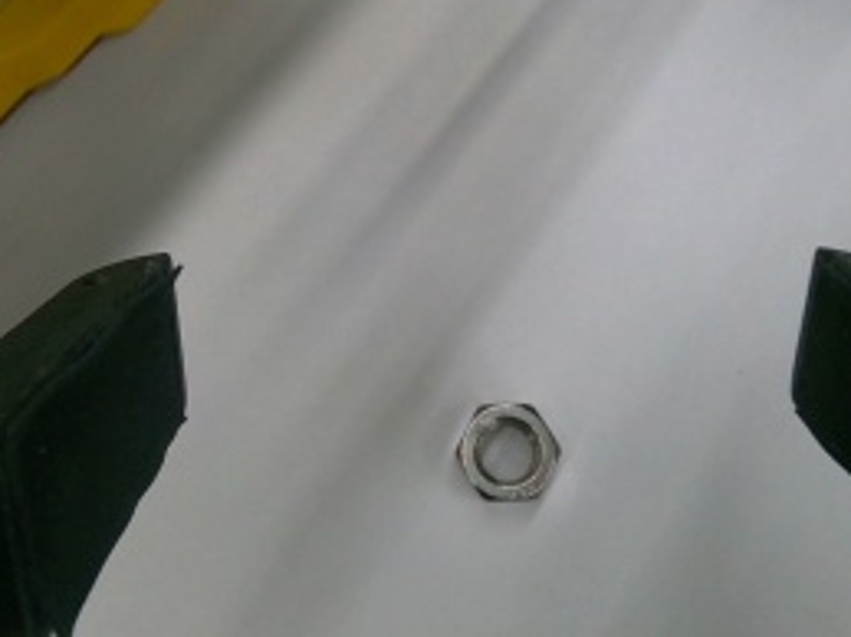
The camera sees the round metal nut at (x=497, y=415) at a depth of 16 cm.
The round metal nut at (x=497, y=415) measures 2 cm across.
